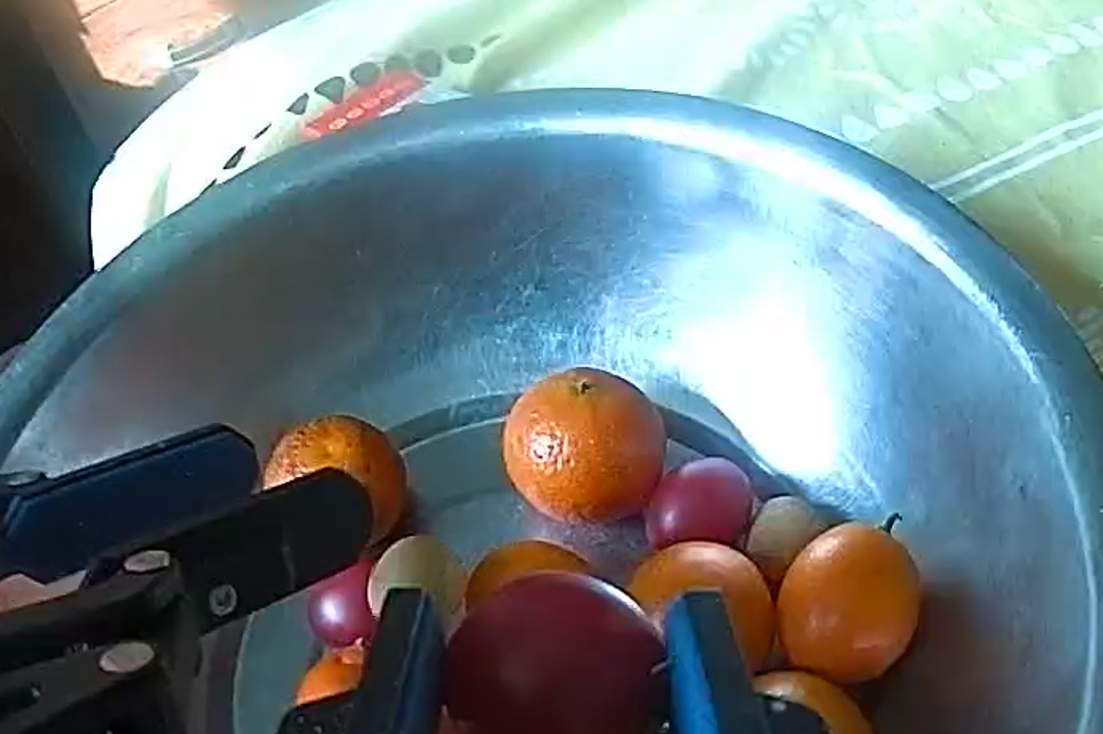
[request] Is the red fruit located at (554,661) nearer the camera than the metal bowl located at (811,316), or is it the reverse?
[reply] The red fruit is nearer.
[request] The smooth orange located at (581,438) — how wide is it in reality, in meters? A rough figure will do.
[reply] Just about 0.04 m.
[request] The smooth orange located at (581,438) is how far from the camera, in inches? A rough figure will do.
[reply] Somewhere near 10 in.
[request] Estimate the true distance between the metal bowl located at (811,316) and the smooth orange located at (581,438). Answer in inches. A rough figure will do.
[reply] Close to 3 in.
